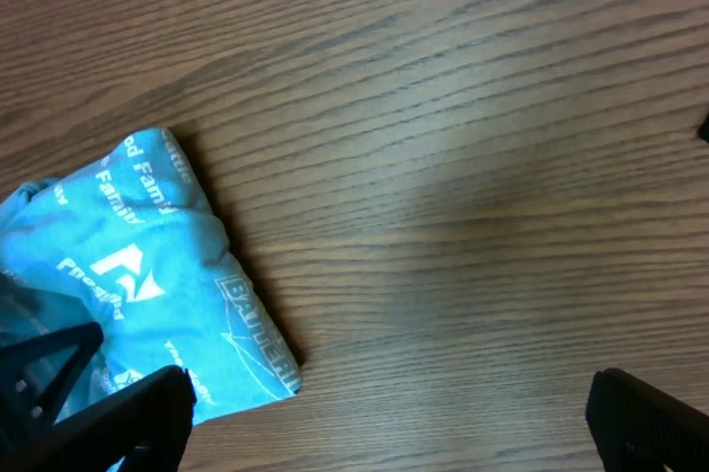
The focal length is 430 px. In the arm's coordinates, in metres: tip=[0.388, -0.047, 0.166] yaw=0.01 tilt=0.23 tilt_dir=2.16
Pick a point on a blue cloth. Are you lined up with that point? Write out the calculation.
Blue cloth: pixel (100, 244)
Going straight down, the gripper lands at: (428, 226)
Offset right in the picture ≈ -0.194 m
Offset up in the picture ≈ -0.010 m
Picture right, in the arm's axes = (cos(yaw), sin(yaw)) = (cos(0.01), sin(0.01)) = (1.000, 0.010)
Picture up, in the arm's axes = (-sin(yaw), cos(yaw)) = (-0.010, 1.000)
Move = offset right × picture right + offset up × picture up = -0.194 × (1.000, 0.010) + (-0.010) × (-0.010, 1.000) = (-0.194, -0.012) m
Target = tip + move = (0.388, -0.047) + (-0.194, -0.012) = (0.194, -0.059) m
Length of the move = √((-0.194)² + (-0.012)²) = 0.194 m
Lined up (within 0.02 m)? 0.194 ≥ 0.02, so no
